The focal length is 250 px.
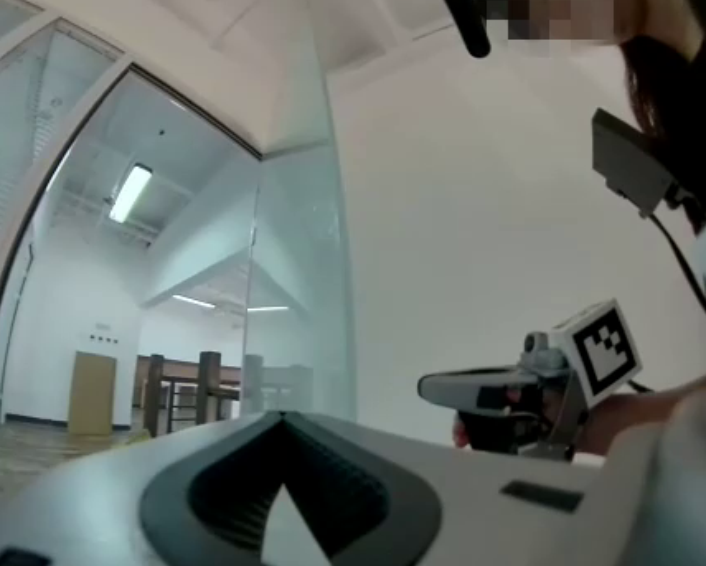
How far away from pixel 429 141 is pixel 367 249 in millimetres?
666

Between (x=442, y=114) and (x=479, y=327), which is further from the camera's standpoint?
(x=442, y=114)

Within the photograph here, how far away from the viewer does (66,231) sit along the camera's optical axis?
2.186 metres

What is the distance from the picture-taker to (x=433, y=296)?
1004 millimetres

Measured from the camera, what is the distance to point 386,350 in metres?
1.026

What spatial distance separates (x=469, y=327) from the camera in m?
0.903

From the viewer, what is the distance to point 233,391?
64.31 inches

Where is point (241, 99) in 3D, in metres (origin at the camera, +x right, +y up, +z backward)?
(-0.627, 1.172, -1.249)

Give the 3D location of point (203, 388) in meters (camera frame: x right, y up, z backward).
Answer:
(-1.189, -0.890, -1.691)

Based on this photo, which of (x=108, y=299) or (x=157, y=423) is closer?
(x=157, y=423)

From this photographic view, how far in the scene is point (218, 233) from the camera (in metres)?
2.236

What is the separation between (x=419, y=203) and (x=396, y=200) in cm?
12.2

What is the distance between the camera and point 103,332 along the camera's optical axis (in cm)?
256.4

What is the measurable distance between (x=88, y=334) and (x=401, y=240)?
14.451 feet

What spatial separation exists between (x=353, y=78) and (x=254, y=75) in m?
0.831

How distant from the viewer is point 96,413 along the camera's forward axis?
83.97 inches

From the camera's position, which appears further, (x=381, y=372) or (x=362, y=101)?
(x=362, y=101)

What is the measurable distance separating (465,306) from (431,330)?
15.7cm

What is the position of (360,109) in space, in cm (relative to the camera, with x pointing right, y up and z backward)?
(10.8, 121.9, -159.8)

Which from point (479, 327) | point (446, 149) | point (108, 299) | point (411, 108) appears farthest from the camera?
point (108, 299)

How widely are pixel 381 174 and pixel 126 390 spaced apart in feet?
15.126

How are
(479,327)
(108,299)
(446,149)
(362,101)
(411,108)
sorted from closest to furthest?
(479,327) < (446,149) < (411,108) < (362,101) < (108,299)

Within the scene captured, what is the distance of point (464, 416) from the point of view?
0.221 m
